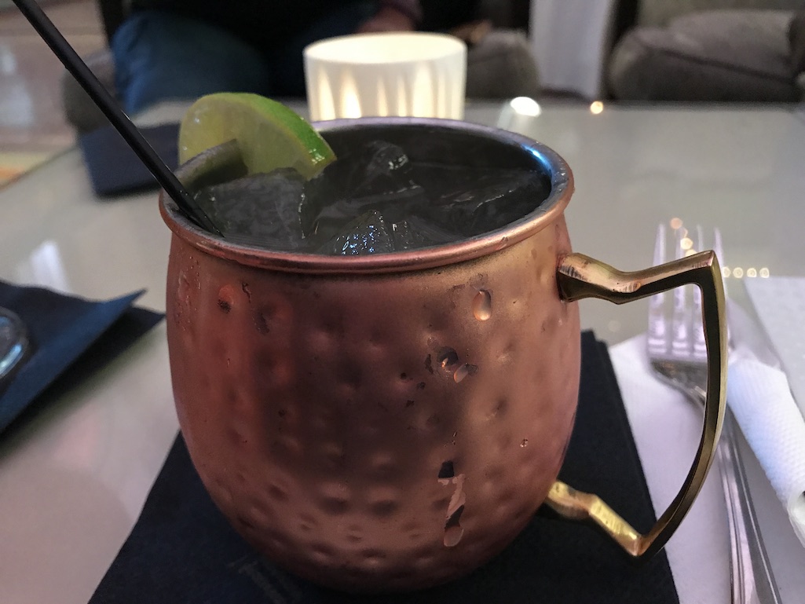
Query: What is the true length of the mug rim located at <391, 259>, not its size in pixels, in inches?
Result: 3.0 in
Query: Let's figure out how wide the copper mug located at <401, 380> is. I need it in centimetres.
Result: 9.4 cm
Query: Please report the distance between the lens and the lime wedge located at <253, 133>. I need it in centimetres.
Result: 24.1 cm
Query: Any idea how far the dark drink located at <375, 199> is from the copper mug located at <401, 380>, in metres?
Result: 0.066 m
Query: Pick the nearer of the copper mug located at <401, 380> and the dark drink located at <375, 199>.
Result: the copper mug
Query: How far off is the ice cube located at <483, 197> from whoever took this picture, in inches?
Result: 9.2 in
